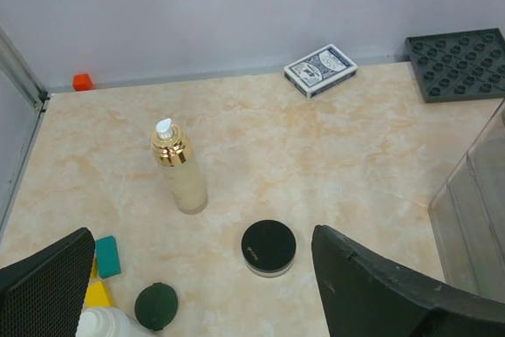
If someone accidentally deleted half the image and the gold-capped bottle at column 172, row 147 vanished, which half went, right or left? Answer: Left.
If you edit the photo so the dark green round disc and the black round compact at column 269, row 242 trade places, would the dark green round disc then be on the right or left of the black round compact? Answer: Right.
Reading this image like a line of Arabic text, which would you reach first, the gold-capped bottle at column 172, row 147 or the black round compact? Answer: The black round compact.
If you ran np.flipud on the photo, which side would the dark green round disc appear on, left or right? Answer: Left.
